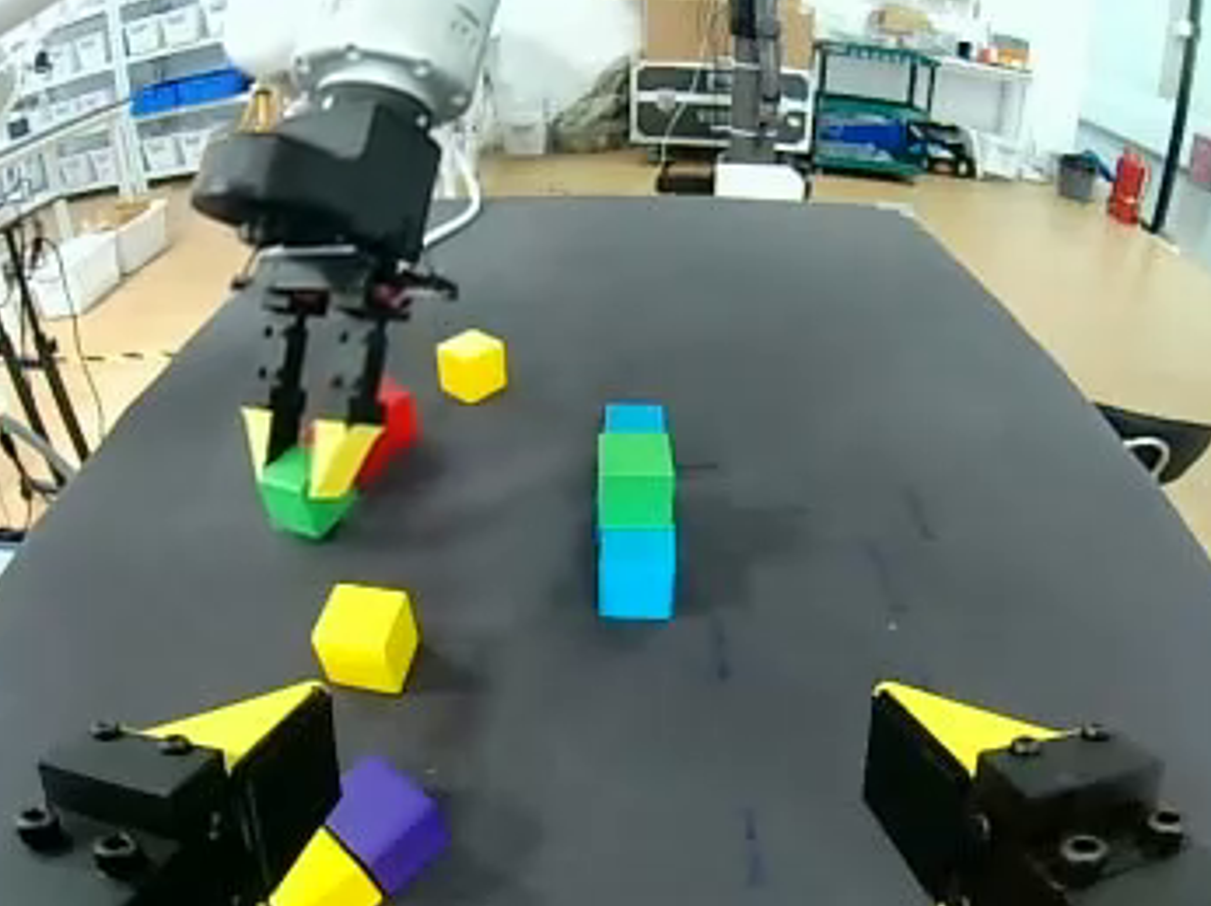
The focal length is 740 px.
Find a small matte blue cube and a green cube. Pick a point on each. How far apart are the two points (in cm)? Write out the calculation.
Small matte blue cube: at (631, 557), depth ≈ 29.4 cm
Green cube: at (631, 459), depth ≈ 30.1 cm
Offset across the image ≈ 3.9 cm
Depth offset = 30.1 - 29.4 = 0.7 cm
Total distance = sqrt(offset across the image^2 + depth offset^2) = sqrt(3.9^2 + 0.7^2) = 4.0 cm
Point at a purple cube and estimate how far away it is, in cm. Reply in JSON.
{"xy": [390, 827], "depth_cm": 19.2}
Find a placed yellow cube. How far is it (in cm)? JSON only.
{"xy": [330, 890], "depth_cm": 17.3}
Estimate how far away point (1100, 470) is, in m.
0.391
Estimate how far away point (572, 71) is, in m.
3.997
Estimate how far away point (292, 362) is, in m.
0.331
